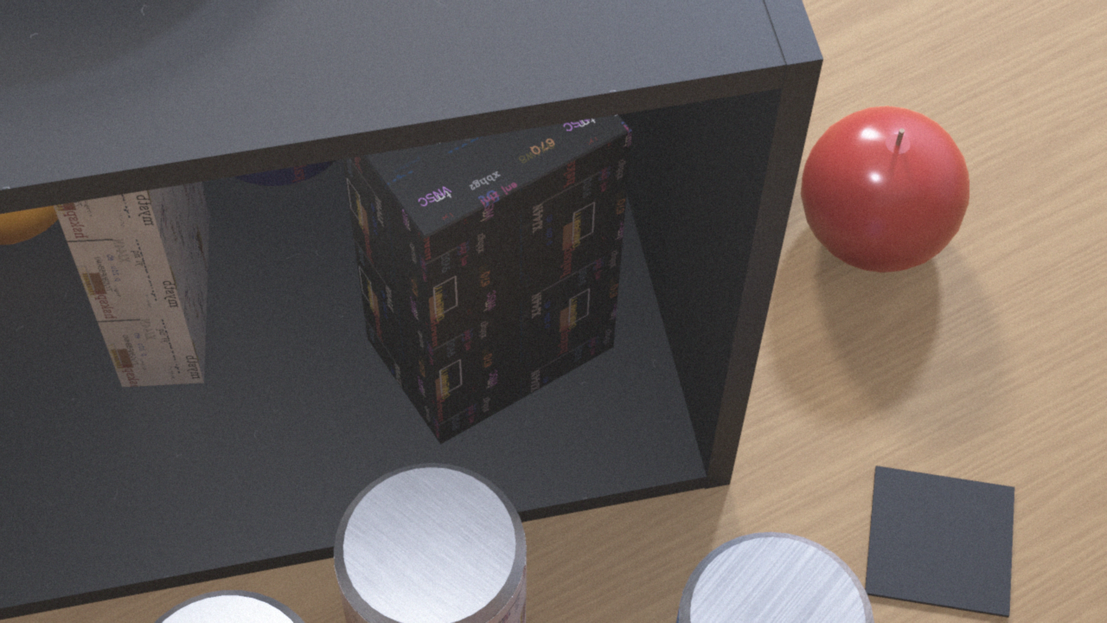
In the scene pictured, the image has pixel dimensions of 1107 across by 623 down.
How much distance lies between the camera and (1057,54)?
0.981m

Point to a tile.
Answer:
[941,542]

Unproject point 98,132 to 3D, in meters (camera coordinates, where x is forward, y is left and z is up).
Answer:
(0.567, 0.139, 0.055)

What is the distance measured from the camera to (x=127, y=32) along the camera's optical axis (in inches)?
23.12

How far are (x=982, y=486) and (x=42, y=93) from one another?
1.541ft

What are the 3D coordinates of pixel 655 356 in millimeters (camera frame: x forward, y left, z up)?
(867, -48, -21)

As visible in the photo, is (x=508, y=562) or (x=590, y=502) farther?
(x=590, y=502)

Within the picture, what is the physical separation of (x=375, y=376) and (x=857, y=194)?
0.782 ft

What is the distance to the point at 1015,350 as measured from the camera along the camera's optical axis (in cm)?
88.6

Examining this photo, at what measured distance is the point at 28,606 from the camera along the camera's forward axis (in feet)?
2.628

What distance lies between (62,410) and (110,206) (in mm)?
154

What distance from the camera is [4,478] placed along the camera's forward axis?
829 millimetres

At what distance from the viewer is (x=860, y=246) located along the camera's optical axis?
86.5 centimetres

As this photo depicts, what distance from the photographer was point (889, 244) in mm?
860

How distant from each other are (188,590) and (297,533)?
0.177 ft

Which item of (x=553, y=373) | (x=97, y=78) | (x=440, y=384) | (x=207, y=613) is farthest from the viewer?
(x=553, y=373)

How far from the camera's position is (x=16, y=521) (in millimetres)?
818

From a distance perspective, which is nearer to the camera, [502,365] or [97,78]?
[97,78]
